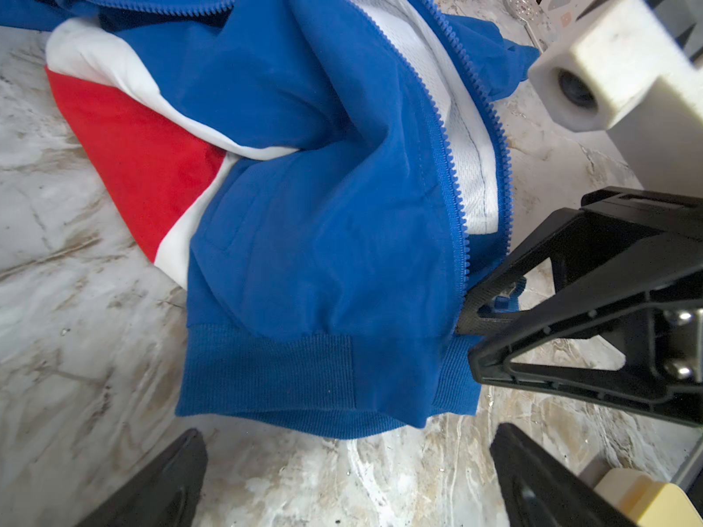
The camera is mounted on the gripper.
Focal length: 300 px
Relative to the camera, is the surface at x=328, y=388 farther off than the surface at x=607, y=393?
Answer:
yes
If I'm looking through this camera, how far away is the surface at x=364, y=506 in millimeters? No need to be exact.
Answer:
approximately 168 mm
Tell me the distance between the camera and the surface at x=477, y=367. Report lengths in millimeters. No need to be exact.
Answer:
approximately 124 mm
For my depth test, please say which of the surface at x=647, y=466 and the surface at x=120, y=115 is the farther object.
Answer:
the surface at x=647, y=466
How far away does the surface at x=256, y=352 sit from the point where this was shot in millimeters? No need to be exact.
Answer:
approximately 157 mm
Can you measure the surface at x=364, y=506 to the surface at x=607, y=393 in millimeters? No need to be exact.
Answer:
approximately 138 mm
